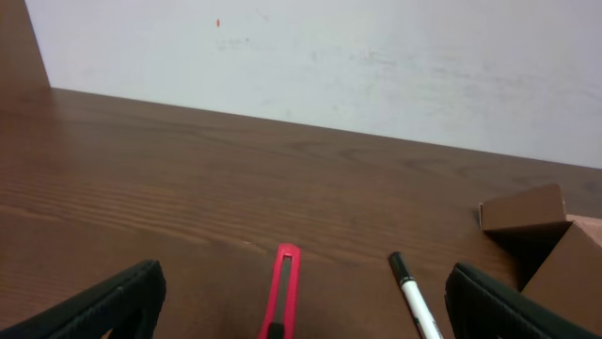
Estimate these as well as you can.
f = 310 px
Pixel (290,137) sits 57 cm from the camera.
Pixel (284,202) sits 40 cm from the camera.
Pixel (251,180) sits 44 cm from the camera.
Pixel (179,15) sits 55 cm from the camera.
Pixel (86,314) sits 7 cm from the camera.
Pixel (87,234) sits 32 cm from the camera.
